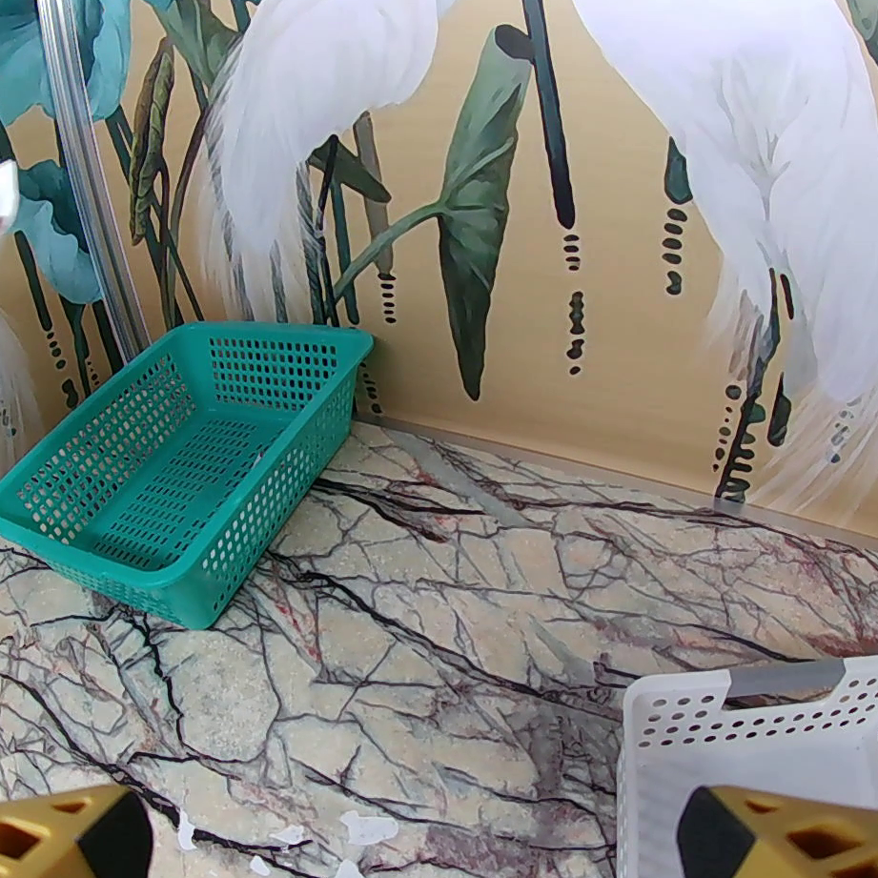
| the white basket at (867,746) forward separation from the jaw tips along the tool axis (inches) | 5.5 |
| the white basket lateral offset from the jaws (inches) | right 12.0 |
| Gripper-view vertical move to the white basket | down |
